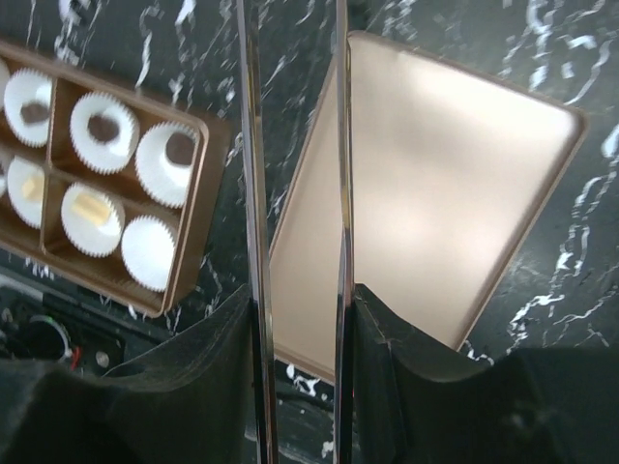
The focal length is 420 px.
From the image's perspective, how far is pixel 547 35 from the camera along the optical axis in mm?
309

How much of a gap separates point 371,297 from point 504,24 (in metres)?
0.29

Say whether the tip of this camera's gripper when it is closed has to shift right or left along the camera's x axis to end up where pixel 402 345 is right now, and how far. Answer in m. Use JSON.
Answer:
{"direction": "right", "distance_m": 0.022}

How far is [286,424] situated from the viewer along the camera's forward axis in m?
0.49

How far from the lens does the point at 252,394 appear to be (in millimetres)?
131

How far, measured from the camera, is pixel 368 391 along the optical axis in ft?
0.32

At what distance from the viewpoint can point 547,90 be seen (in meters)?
0.32

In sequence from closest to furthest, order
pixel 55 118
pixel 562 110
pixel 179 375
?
pixel 179 375, pixel 562 110, pixel 55 118

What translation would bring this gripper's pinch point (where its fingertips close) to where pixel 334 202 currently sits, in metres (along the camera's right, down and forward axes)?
(0.025, -0.048, 0.242)

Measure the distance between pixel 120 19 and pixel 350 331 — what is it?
0.40 m

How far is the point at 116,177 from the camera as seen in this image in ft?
1.40

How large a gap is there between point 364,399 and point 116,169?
0.38 metres

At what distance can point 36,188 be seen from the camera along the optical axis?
17.68 inches

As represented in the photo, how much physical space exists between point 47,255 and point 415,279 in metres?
0.38

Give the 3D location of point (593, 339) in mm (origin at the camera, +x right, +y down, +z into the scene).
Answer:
(250, 95, 365)

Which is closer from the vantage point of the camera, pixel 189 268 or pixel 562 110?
pixel 562 110

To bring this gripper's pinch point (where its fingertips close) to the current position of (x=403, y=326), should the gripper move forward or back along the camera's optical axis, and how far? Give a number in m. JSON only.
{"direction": "back", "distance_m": 0.048}

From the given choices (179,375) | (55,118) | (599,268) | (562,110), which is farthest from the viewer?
(55,118)

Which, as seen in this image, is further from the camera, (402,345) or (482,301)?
(482,301)

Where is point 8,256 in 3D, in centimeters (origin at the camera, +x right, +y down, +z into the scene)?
(-38.7, 3.2, 53.1)

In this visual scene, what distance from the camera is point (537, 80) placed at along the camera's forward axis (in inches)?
12.58

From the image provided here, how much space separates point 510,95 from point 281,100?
7.42 inches

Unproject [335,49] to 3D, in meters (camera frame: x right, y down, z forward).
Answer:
(0.021, -0.152, 0.350)

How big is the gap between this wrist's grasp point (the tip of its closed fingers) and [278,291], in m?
0.29

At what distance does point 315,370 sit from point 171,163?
261 millimetres

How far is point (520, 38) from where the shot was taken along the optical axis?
315 millimetres
